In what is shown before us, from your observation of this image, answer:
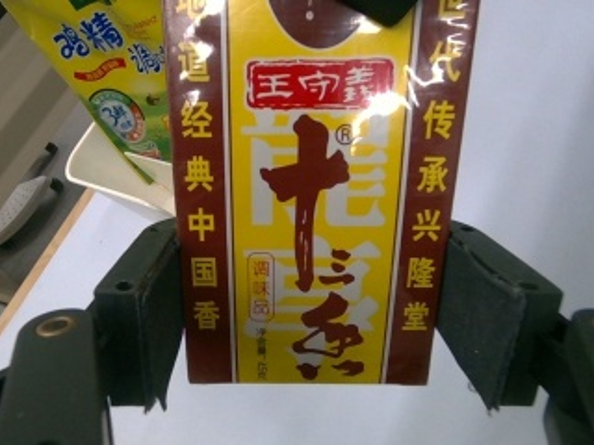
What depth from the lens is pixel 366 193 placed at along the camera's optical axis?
0.079m

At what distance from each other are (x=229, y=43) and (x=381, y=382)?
0.076m

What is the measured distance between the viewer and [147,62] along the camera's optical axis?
0.777 ft

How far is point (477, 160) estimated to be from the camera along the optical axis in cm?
25.0

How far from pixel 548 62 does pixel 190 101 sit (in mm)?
267

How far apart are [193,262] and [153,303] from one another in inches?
0.63

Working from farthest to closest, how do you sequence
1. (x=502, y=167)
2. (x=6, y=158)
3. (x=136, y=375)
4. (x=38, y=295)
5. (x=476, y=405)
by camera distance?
(x=6, y=158), (x=38, y=295), (x=502, y=167), (x=476, y=405), (x=136, y=375)

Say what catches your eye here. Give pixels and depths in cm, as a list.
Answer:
- yellow-green pouch (116,75): 24.8 cm
- white table (557,139): 23.5 cm
- cream tray (103,167): 30.1 cm

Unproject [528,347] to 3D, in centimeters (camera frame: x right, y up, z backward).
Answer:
(3.8, -2.0, -6.8)

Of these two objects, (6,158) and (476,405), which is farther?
(6,158)

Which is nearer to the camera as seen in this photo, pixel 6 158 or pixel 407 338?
pixel 407 338

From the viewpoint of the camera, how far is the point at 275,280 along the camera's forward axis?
8.1 cm

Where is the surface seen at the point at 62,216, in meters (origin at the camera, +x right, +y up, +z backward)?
(-0.980, 0.028, -1.605)

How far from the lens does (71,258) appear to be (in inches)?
15.19

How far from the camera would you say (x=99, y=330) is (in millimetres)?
61

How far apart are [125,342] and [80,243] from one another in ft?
1.250

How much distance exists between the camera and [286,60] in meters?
0.074

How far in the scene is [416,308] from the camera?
8.4 cm
